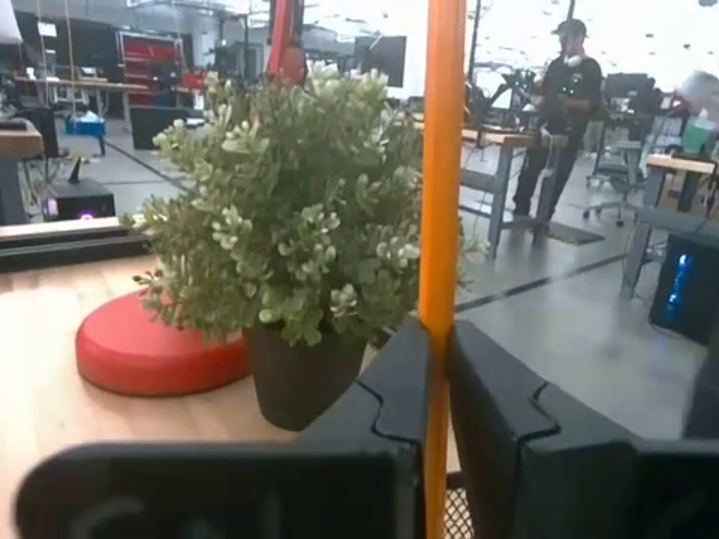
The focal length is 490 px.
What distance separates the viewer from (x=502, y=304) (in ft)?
7.944

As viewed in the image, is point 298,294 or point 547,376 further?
point 547,376

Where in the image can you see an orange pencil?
(439, 225)

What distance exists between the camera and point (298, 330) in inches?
8.30

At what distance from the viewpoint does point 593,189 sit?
392.9 centimetres

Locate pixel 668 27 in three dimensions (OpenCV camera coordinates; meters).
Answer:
(2.233, -1.746, 3.318)

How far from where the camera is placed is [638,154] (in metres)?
3.640

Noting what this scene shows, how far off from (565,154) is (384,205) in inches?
133.40

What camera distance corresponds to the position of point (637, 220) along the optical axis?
249.6 centimetres

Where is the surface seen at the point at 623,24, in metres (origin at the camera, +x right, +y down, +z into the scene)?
(1.984, -1.837, 3.474)

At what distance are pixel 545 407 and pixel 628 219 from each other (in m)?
4.397

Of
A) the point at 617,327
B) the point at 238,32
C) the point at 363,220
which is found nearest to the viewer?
the point at 363,220

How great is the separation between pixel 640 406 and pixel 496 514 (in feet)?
6.348

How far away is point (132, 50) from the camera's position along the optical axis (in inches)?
168.25

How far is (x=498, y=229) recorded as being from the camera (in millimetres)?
3128

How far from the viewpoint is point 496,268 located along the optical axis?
290.5 cm

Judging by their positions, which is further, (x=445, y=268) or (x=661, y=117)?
(x=661, y=117)

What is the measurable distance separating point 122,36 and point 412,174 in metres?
4.860
